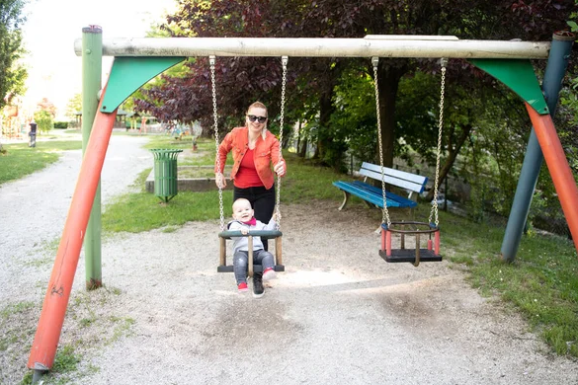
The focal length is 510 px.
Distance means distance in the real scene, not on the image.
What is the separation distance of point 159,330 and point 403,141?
9931 mm

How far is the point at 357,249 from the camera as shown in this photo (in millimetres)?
7031

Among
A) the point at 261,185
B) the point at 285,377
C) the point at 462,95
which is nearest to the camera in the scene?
the point at 285,377

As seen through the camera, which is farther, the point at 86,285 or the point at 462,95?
the point at 462,95

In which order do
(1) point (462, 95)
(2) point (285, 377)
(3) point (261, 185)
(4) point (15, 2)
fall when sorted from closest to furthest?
(2) point (285, 377), (3) point (261, 185), (1) point (462, 95), (4) point (15, 2)

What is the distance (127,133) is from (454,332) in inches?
1747

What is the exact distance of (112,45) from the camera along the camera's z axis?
4.40 metres

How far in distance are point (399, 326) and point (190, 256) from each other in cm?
311

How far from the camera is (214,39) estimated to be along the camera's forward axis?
4542 mm

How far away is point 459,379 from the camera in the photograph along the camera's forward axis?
12.0ft

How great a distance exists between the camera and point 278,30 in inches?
294

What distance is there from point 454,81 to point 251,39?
432 centimetres

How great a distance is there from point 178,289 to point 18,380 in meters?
1.96

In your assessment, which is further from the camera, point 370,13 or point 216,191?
point 216,191

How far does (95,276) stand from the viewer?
5271 mm

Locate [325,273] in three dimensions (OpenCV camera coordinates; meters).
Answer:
(0.43, 0.95, 5.98)

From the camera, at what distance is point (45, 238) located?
7560 mm

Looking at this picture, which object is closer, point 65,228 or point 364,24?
point 65,228

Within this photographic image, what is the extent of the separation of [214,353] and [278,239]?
1.06 metres

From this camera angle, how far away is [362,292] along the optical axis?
5379 mm

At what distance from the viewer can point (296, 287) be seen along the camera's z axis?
5.49 meters

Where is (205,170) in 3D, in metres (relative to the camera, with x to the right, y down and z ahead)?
(-2.26, -0.60, 13.82)

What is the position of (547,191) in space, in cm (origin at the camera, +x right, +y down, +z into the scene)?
(431, -2, 852)
